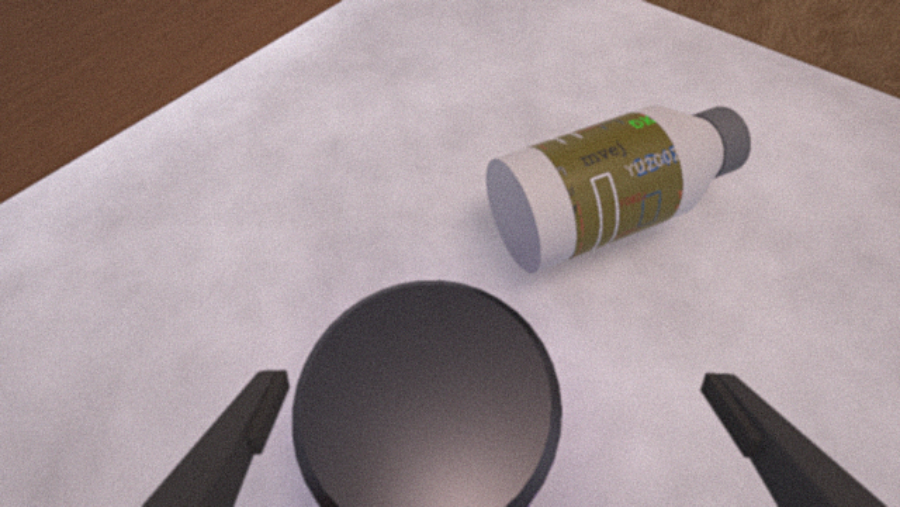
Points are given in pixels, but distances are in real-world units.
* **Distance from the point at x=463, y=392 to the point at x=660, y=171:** 11.1 cm
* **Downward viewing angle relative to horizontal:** 58 degrees
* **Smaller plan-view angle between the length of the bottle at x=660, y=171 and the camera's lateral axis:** 23 degrees
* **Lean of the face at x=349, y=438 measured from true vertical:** 90 degrees
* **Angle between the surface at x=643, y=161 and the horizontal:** 26 degrees
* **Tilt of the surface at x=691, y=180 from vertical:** 31 degrees
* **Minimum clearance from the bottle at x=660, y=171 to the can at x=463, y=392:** 2.4 cm
